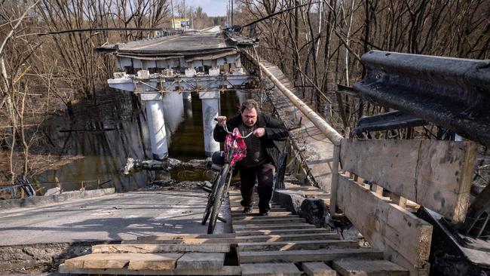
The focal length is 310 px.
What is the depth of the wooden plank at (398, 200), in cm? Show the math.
Opposite edges: (390, 197), (406, 203)
True span ≈ 12.1 cm
Apparent span = sqrt((406 - 390)^2 + (203 - 197)^2) = 17 px
Distance = focal length * true span / apparent span = 310 * 12.1 / 17 = 220.6 cm
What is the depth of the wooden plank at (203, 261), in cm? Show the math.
Opposite edges: (177, 260), (224, 260)
True span ≈ 30.4 cm
Apparent span = 224 - 177 = 47 px
Distance = focal length * true span / apparent span = 310 * 30.4 / 47 = 200.5 cm
